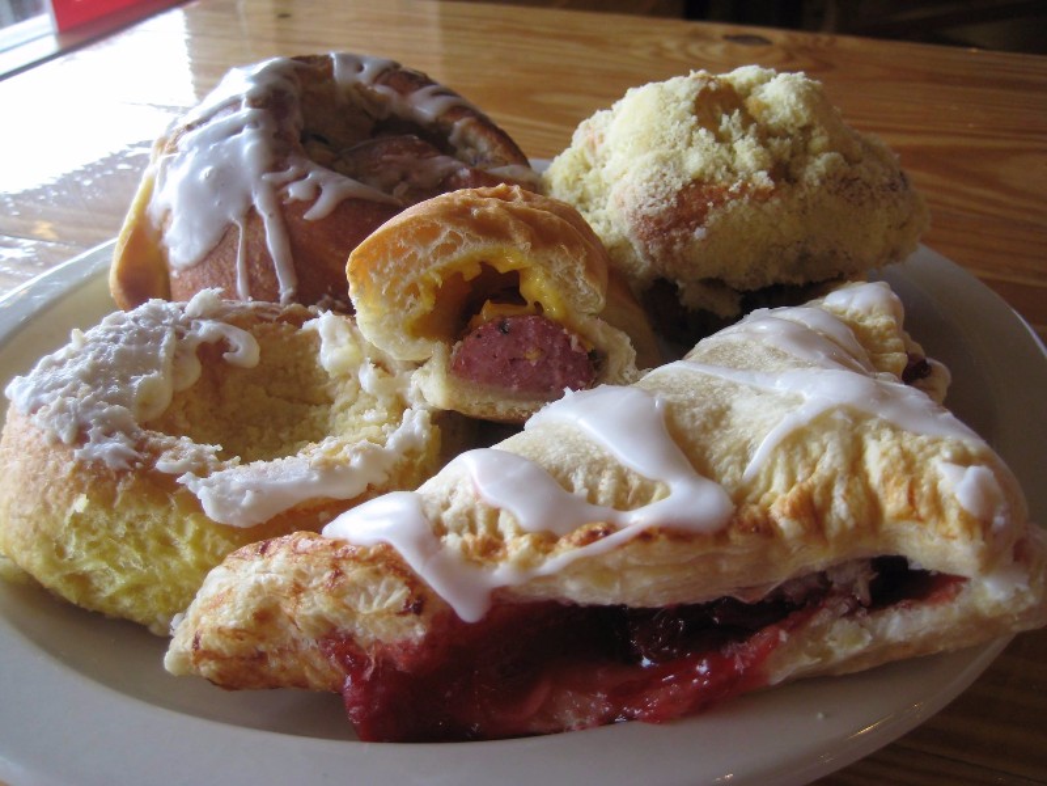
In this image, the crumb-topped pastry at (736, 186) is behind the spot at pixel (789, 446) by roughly 8.1 centimeters.
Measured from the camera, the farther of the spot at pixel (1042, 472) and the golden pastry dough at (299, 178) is the golden pastry dough at (299, 178).
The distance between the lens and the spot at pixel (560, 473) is 28.1 centimeters.
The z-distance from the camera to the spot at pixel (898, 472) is 26.9 centimeters.
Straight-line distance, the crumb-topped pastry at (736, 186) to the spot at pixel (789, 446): 9.9 centimeters.
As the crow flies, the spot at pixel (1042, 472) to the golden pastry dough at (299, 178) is 18.7 centimeters.
